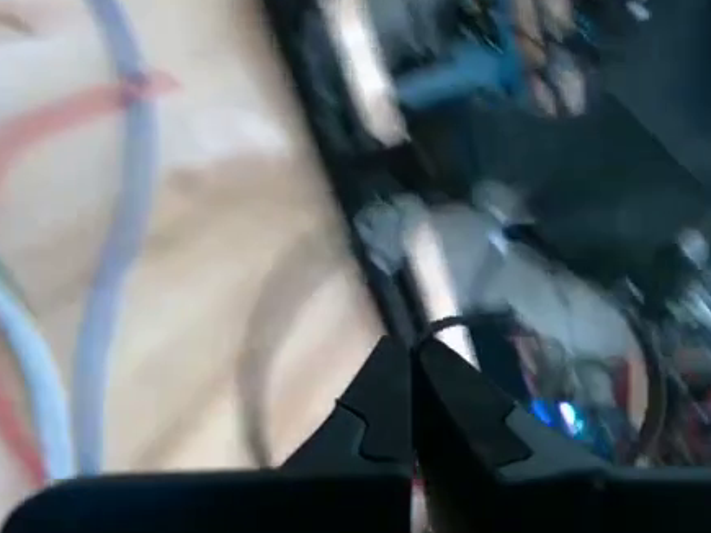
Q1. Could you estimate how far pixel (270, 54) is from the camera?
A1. Depth: 0.433 m.

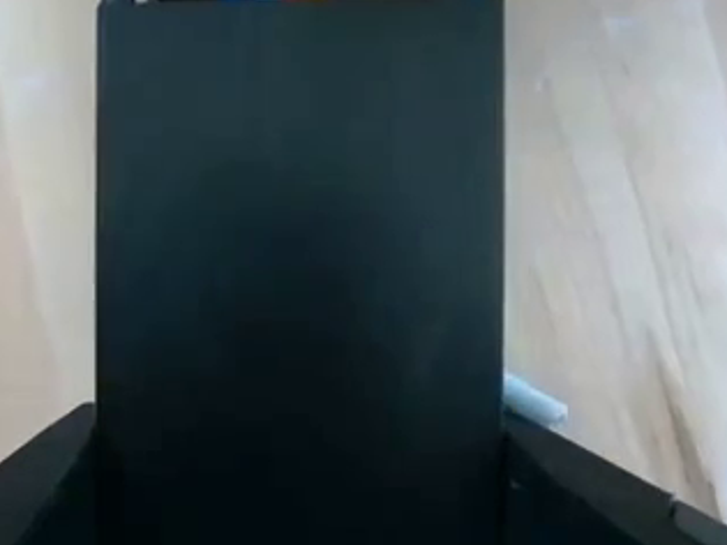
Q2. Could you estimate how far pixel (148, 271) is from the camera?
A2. Depth: 0.087 m.

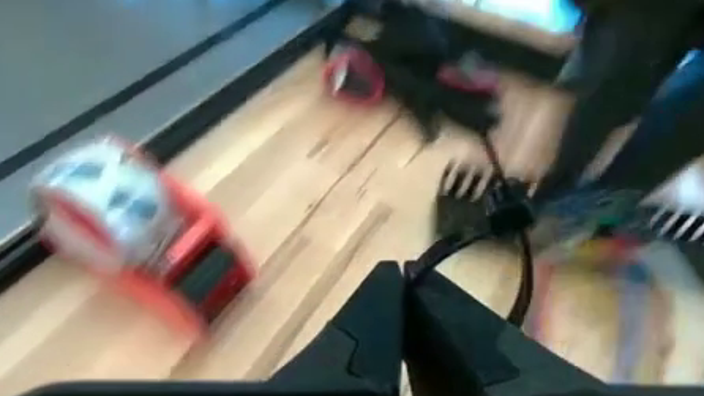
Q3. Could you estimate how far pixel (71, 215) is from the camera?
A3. Depth: 0.336 m.

